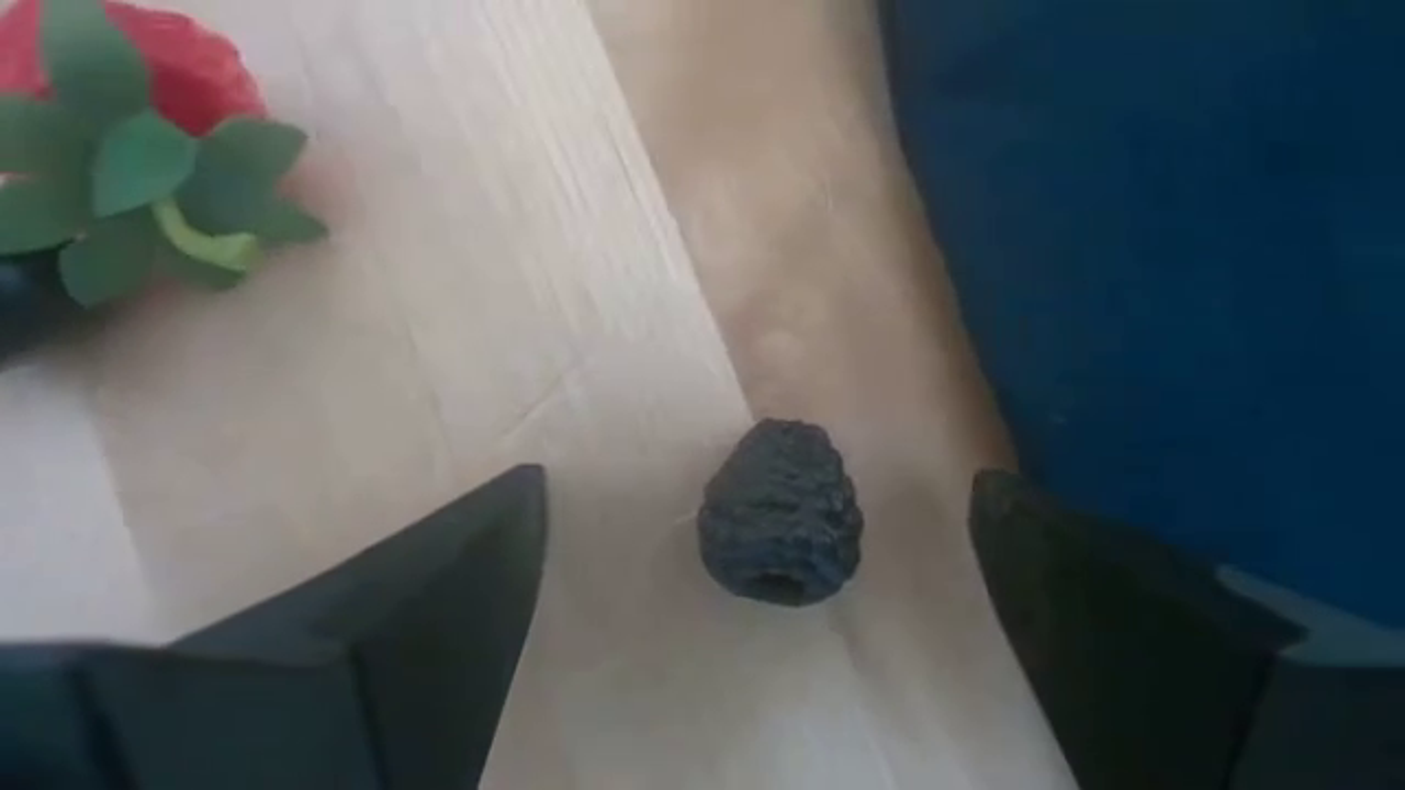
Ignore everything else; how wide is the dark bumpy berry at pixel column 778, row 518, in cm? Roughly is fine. Around 2 centimeters across.
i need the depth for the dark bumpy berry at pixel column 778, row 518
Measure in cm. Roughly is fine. 9 centimeters or so.
